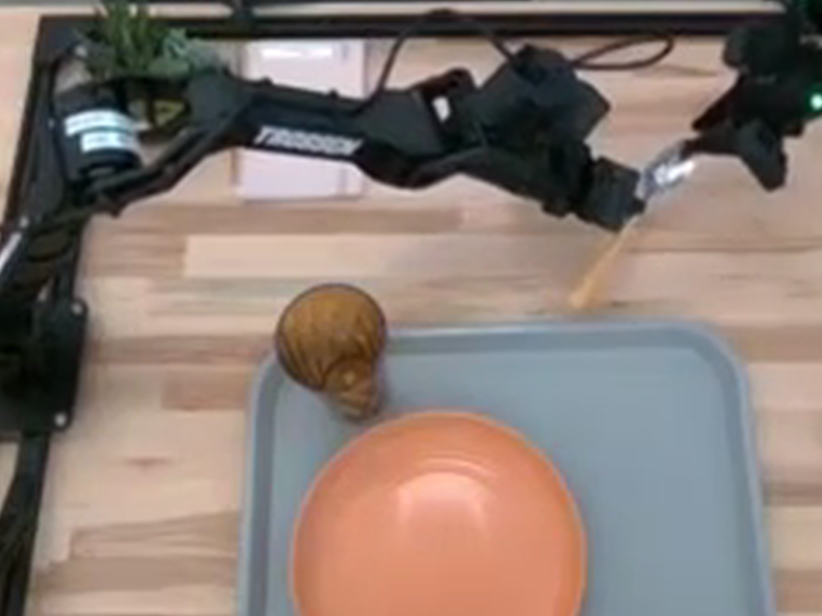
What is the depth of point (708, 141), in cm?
102.2
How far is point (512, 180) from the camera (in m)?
0.96
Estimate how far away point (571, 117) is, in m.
0.97
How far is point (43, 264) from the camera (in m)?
0.84
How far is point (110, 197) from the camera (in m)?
0.75
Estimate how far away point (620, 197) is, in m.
0.92
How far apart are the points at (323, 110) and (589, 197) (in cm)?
24.4
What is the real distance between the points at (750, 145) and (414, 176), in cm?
28.2
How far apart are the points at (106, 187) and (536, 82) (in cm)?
33.5
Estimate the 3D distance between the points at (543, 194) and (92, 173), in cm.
39.1
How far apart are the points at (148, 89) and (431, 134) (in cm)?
22.1
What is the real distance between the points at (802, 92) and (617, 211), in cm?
19.6
